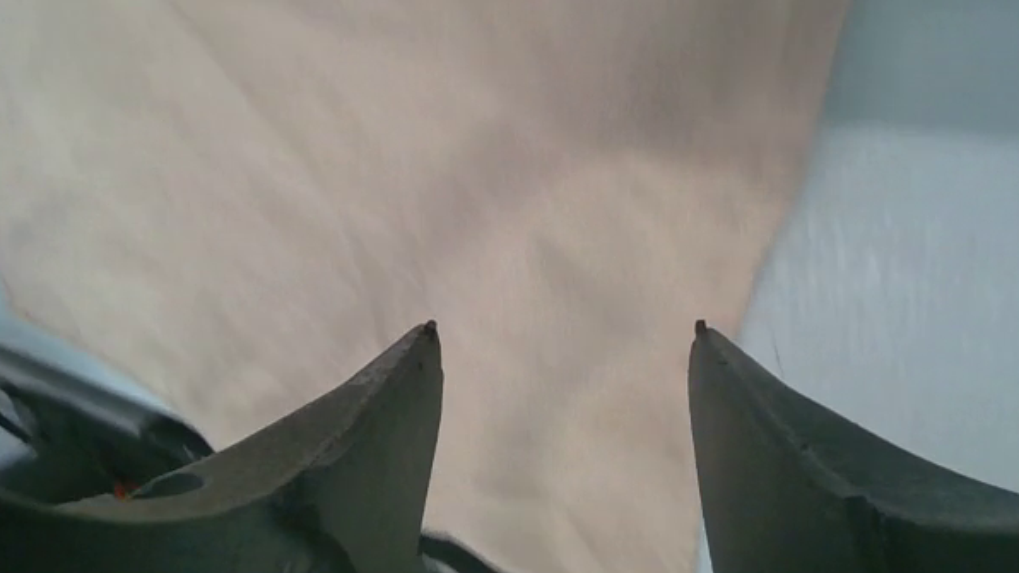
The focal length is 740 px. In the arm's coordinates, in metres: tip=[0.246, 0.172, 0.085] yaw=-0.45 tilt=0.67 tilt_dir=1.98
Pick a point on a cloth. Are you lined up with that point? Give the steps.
Cloth: at (361, 93)
Where the gripper would land if it went straight down: (701, 213)
Gap right in the image ≈ -0.123 m
Gap up in the image ≈ 0.018 m
Image right, in the arm's axes = (cos(yaw), sin(yaw)) = (cos(-0.45), sin(-0.45)) = (0.900, -0.435)
Image up, in the arm's axes = (-sin(yaw), cos(yaw)) = (0.435, 0.900)
Move = gap right × image right + gap up × image up = -0.123 × (0.900, -0.435) + 0.018 × (0.435, 0.900) = (-0.103, 0.070) m
Target = tip + move = (0.246, 0.172) + (-0.103, 0.070) = (0.143, 0.242) m
Distance to move = √((-0.103)² + 0.070²) = 0.125 m
Lined up (within 0.02 m)? 0.125 ≥ 0.02, so no
